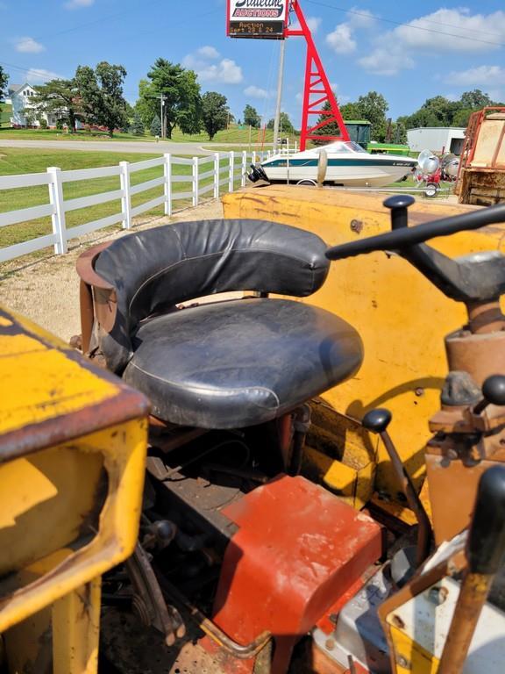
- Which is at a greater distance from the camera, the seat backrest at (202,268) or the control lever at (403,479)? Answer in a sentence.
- Of the seat backrest at (202,268) and the control lever at (403,479), the more distant from the viewpoint is the seat backrest.
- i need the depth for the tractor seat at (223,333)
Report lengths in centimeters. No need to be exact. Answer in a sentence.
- The camera sees the tractor seat at (223,333) at a depth of 148 cm.
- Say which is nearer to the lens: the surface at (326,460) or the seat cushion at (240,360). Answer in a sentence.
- In the depth comparison of the surface at (326,460) and the seat cushion at (240,360), the closer one is the seat cushion at (240,360).
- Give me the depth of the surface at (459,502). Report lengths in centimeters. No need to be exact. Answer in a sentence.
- In this image, the depth of the surface at (459,502) is roughly 116 cm.
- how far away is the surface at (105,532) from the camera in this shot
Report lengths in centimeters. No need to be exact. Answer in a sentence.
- Relative to the camera, the surface at (105,532) sits at a depth of 97 cm.
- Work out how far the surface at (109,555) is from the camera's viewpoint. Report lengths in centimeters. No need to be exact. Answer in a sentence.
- The camera sees the surface at (109,555) at a depth of 96 cm.
